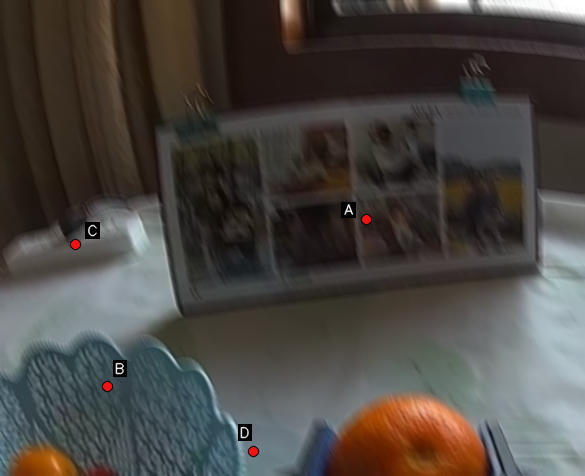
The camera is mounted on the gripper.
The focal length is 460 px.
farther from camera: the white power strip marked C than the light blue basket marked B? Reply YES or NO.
YES
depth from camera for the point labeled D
225 millimetres
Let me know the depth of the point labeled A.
343 millimetres
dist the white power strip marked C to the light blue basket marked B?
281 millimetres
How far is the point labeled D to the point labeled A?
188 millimetres
